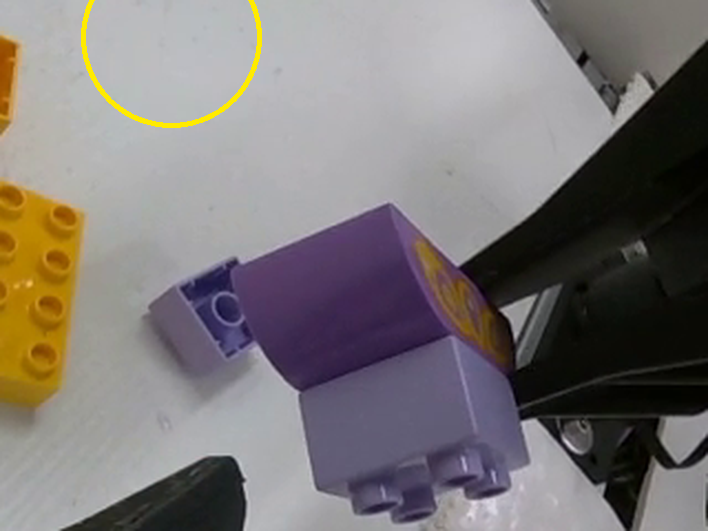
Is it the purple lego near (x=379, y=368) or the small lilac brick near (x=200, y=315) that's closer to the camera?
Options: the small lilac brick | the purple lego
the purple lego
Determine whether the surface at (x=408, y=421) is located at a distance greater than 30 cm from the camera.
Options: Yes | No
No
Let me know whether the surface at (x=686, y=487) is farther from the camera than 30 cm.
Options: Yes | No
Yes
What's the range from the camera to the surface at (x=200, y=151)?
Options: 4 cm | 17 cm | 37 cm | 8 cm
37 cm
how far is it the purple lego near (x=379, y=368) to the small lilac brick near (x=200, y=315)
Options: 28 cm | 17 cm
17 cm
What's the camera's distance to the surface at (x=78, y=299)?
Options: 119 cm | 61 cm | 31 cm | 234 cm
31 cm
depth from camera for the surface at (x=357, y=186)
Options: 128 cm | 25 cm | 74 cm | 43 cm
43 cm
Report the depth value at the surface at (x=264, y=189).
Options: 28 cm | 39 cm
39 cm
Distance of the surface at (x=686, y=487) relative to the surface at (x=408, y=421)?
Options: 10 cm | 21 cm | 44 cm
44 cm
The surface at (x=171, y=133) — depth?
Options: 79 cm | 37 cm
37 cm
